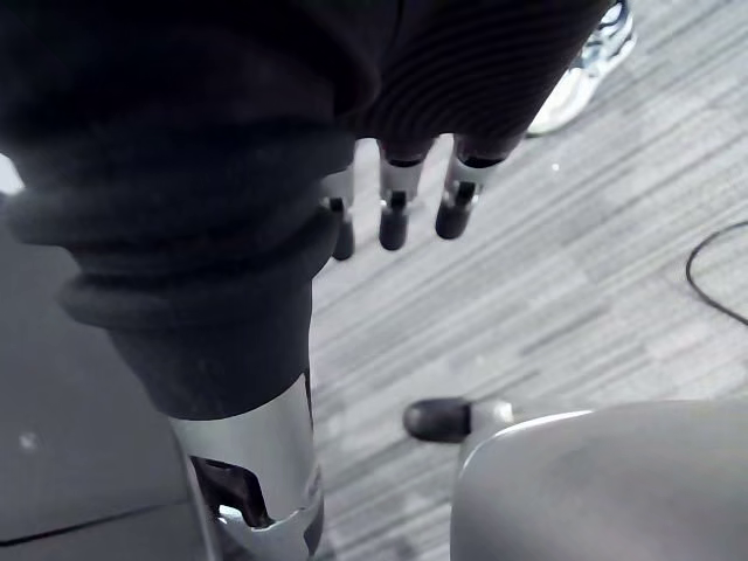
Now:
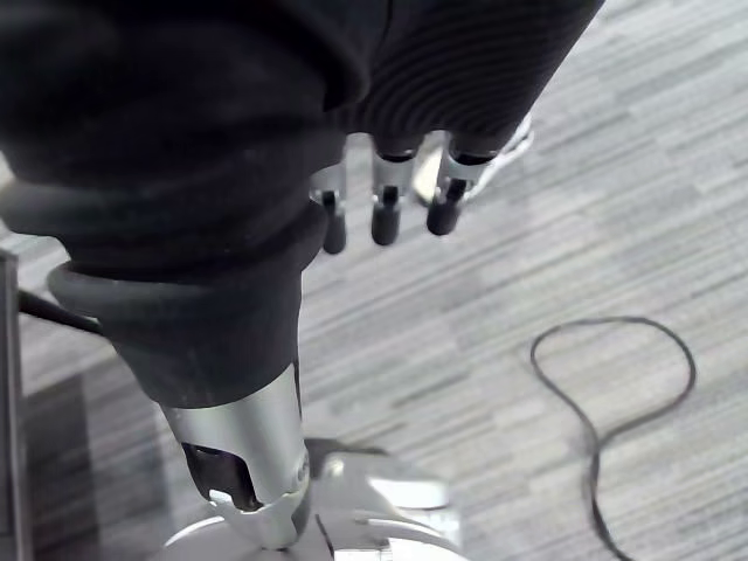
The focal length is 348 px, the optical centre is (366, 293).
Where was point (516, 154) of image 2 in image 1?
[619, 59]
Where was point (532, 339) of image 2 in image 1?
[683, 255]
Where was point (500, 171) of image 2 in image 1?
[604, 81]
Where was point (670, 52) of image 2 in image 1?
out of view
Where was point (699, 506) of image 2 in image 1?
out of view
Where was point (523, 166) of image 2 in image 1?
[630, 70]
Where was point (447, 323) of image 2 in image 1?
[570, 256]
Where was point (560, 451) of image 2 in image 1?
[735, 376]
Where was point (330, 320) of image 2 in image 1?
[435, 276]
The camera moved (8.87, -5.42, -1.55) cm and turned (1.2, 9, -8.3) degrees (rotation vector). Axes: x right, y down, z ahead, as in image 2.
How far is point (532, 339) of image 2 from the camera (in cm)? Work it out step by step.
Match in image 1: (683, 255)
Lens distortion: small
With the camera's turn undone = (683, 255) rotated by (-1.2, -9, 8.3) degrees = (596, 303)
Disparity in x = 596 - 532 = 64 px
Pixels from centre = 596 - 366 = 230 px
Depth = (focal length × move right - pixels from centre × move ahead) / disparity = (348 × 8.87 - 230 × (-1.55)) / 64 = (3086.76 - (-356.5)) / 64 = 3443.26 / 64 = 53.8 cm
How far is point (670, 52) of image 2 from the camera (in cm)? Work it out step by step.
Match in image 1: out of view, so can't triangulate
Depth ≈ 61.7 cm
